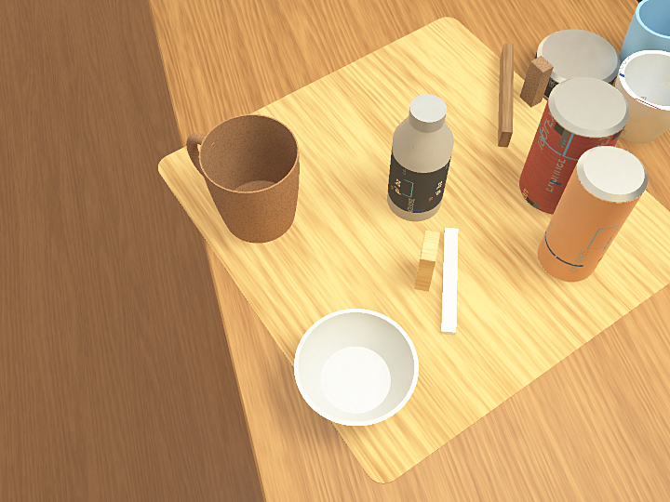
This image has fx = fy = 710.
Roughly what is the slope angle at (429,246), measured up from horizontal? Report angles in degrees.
0°
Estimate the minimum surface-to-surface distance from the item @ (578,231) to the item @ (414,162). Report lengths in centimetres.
10cm
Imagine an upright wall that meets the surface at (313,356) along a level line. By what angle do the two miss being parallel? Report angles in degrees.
30°
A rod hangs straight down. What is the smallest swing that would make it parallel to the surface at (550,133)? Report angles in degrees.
0°
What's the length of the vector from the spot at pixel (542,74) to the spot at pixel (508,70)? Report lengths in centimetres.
5cm
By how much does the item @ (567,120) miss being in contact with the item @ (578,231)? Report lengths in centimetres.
2cm
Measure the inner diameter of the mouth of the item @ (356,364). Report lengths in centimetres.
9cm
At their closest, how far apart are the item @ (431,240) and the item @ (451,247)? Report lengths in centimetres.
1cm
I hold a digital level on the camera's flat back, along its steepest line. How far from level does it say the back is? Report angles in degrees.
31°
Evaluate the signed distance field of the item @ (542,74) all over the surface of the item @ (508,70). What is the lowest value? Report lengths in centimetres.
1cm
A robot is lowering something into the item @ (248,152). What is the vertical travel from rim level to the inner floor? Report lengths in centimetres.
9cm
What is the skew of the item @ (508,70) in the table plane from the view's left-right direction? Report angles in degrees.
82°
